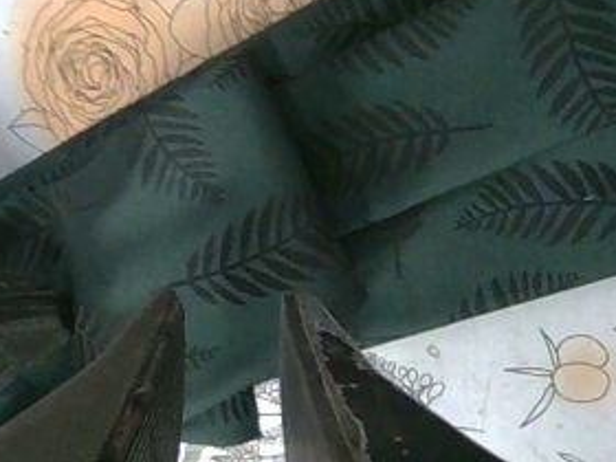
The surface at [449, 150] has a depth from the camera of 7.2 inches.
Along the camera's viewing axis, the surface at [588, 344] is 7.8 inches out.
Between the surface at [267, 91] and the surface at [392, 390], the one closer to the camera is the surface at [392, 390].
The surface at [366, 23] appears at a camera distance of 7.3 inches.
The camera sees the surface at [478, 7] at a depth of 6.8 inches.
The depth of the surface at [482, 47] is 6.8 inches.
